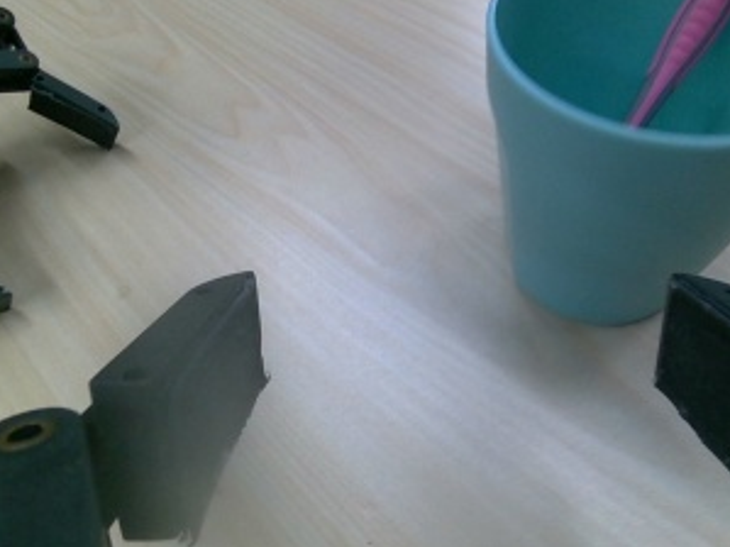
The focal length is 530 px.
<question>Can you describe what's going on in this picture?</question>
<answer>A robot gripper with two dark jaws is open above a pale wood-grain surface. A teal cup with a pink-handled item inside stands toward the upper right. Part of another black mechanical device shows at the left edge.</answer>
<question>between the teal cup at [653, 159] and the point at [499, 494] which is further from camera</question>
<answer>The point at [499, 494]</answer>
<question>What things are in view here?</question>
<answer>Teal cup, pink-handled item, dark gripper jaws, black mechanical parts, wood-grain surface</answer>
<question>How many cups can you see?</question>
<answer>One</answer>
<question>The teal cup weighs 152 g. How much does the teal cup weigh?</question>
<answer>152 g</answer>
